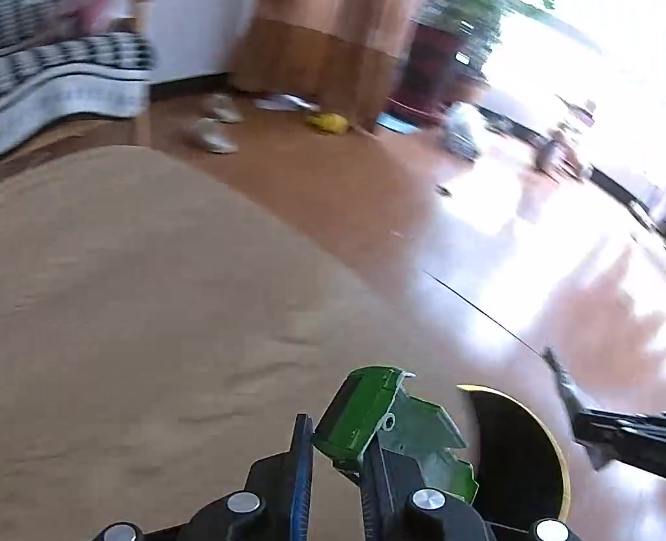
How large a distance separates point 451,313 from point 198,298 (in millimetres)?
844

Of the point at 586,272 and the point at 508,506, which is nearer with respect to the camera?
the point at 508,506

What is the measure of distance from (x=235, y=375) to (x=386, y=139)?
6.029 feet

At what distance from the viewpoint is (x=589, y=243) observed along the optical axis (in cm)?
166.7

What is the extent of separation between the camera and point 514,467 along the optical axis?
0.508 meters

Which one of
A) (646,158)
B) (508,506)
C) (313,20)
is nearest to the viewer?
(508,506)

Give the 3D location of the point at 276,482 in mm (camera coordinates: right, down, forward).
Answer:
(-13, 46, 79)

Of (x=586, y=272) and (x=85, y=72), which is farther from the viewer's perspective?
(x=586, y=272)

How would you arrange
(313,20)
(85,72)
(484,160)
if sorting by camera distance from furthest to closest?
(484,160) → (313,20) → (85,72)

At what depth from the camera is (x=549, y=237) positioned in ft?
5.079

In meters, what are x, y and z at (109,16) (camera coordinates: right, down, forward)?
(-0.590, -0.716, 0.799)

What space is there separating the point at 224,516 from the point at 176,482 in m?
0.137

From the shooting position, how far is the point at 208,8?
1650 mm

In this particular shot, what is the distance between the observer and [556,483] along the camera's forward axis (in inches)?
16.65

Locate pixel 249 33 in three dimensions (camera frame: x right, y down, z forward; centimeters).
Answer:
(-42.1, -124.9, 179.3)

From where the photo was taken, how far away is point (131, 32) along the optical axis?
0.853m

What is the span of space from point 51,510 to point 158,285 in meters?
0.174

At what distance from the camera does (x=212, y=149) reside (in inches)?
55.11

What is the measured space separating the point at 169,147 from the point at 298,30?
3.105 ft

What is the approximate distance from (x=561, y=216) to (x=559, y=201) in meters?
0.210

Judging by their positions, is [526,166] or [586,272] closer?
[586,272]

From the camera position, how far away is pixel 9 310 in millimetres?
221

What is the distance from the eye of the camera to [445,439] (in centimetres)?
12.8
